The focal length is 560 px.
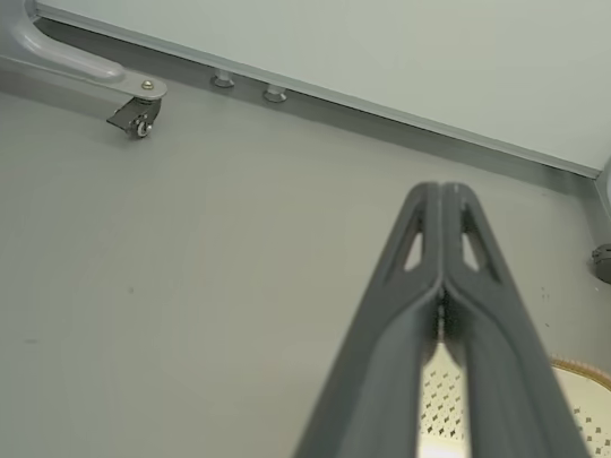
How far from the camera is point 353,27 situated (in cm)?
80.1

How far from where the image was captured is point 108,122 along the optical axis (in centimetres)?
84.4

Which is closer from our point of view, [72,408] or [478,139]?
[72,408]

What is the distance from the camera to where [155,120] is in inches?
34.24

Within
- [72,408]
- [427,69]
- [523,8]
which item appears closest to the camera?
[72,408]

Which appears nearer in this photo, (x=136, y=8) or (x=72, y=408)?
(x=72, y=408)

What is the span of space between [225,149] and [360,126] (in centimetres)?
24.7

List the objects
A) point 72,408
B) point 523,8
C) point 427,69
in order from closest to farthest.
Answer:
point 72,408
point 523,8
point 427,69

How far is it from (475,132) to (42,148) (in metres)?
0.628

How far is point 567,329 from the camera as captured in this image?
2.405 feet

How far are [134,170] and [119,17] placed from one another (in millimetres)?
248

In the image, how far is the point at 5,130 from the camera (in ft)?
2.619

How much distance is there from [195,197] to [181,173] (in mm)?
48

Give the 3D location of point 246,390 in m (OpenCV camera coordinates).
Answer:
(-0.057, 0.164, 0.610)

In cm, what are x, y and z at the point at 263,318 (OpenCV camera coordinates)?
(-4.5, 10.1, 67.1)

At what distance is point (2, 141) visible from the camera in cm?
78.2

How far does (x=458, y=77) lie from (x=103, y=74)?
1.652 ft

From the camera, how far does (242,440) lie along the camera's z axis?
1.884 ft

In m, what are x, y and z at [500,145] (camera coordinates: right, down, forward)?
(0.330, -0.141, 0.896)

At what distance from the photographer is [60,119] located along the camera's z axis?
83.3 cm

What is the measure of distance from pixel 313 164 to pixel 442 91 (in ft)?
0.771

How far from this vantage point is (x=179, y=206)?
0.762 meters

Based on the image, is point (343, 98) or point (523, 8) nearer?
point (523, 8)
